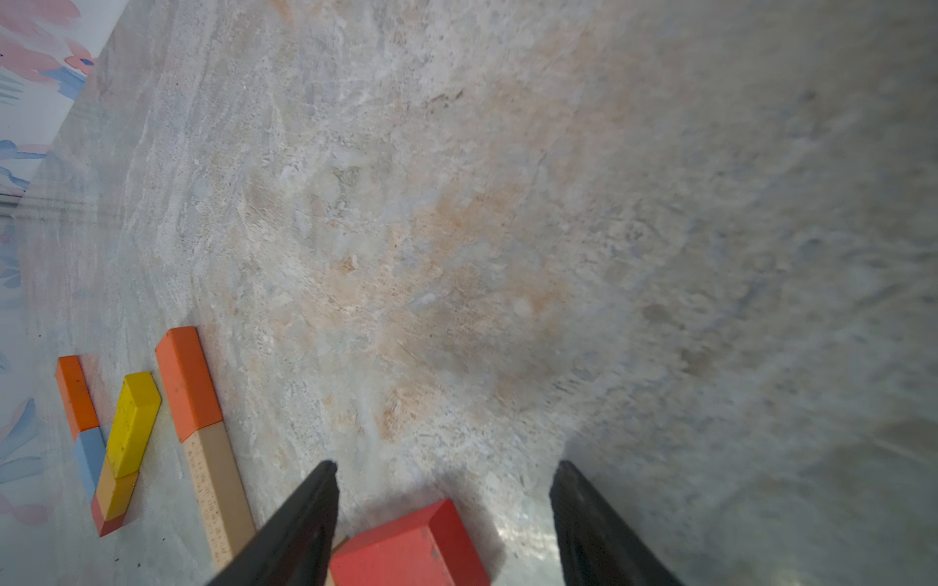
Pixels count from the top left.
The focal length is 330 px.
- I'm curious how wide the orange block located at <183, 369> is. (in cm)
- Approx. 2.9 cm
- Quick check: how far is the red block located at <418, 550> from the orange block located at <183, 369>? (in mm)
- Approx. 174 mm
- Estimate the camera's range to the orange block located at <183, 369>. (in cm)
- Approx. 19.6 cm
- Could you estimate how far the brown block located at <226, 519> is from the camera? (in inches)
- Approx. 7.1 in
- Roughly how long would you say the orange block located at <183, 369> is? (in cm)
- Approx. 5.9 cm
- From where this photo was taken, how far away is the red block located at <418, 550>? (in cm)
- Approx. 11.0 cm
